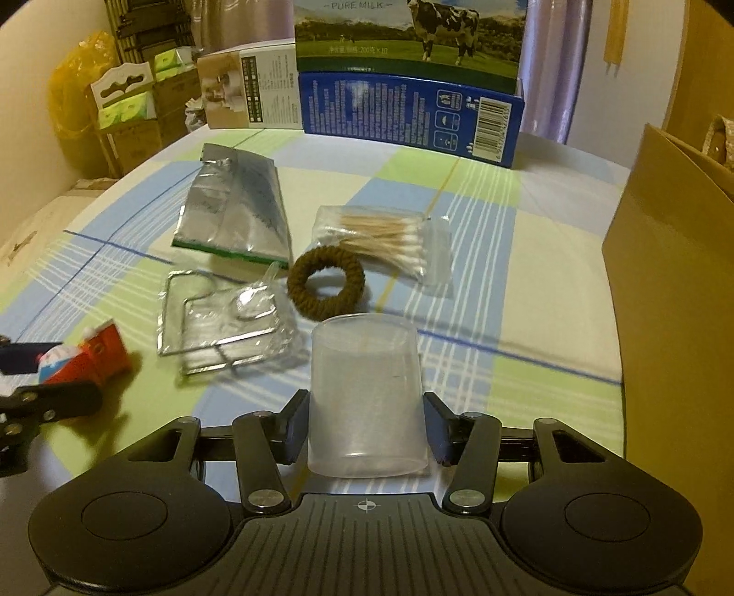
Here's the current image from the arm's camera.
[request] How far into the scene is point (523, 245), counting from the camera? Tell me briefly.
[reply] The distance between the lens and point (523, 245) is 10.1 in.
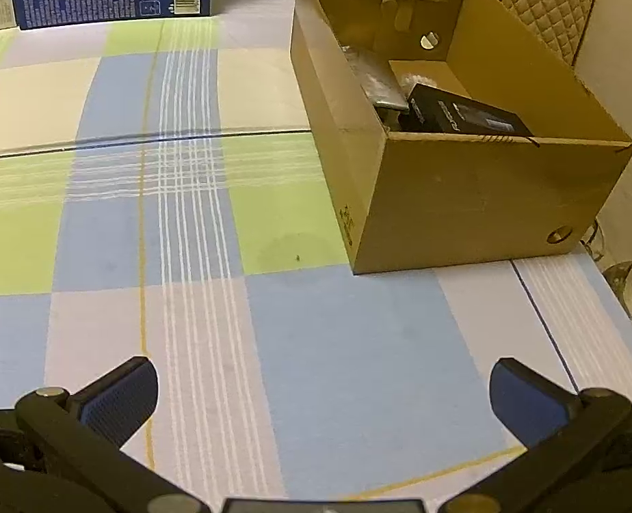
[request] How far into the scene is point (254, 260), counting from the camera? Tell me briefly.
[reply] The distance between the lens and point (254, 260) is 15.4 in.
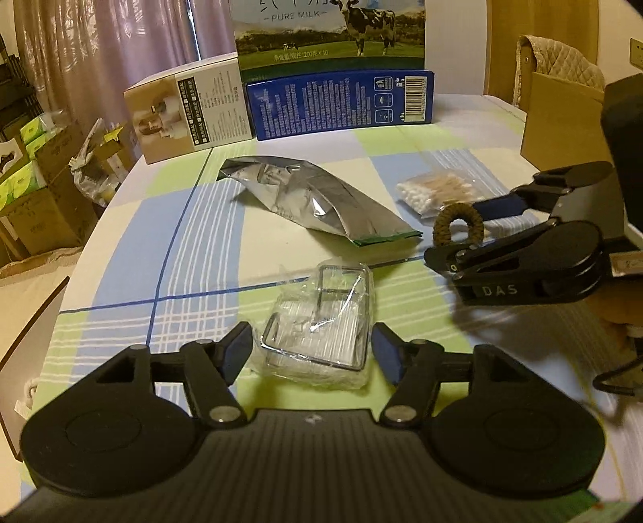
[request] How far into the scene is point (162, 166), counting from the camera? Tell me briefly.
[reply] The distance between the lens and point (162, 166) is 15.8 in.
